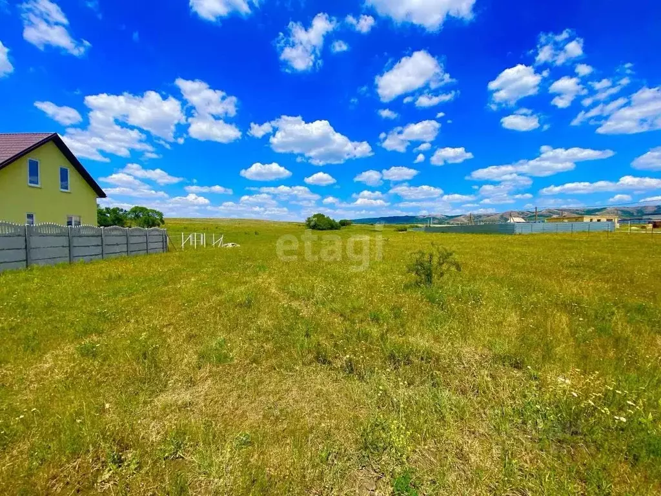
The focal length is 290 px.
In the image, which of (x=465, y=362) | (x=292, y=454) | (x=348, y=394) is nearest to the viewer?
(x=292, y=454)

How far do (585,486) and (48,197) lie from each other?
97.5ft

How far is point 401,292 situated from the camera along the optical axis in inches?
364

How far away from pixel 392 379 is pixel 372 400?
0.68m

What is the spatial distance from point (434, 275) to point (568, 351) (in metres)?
6.33

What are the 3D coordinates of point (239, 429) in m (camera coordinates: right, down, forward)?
(-1.10, 2.19, 3.44)

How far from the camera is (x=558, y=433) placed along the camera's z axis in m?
3.35

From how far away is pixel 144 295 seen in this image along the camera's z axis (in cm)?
899

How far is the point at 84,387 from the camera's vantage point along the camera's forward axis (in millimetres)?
4145

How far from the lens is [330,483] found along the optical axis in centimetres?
278

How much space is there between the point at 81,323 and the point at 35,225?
35.7 feet

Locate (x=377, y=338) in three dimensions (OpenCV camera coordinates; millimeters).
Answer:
(962, 1851, 5863)

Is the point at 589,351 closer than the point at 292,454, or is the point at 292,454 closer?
the point at 292,454

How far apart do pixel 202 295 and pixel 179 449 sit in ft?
20.8

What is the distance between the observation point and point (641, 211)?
62.6m

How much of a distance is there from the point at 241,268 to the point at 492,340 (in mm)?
11659

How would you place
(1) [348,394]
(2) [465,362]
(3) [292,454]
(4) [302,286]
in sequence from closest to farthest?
(3) [292,454] < (1) [348,394] < (2) [465,362] < (4) [302,286]

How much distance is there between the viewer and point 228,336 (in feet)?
19.8

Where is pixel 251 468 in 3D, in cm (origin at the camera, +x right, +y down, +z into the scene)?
(-80, 224, 290)

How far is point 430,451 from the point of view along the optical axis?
10.4ft

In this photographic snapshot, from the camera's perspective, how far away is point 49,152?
68.2ft

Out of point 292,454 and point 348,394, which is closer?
point 292,454
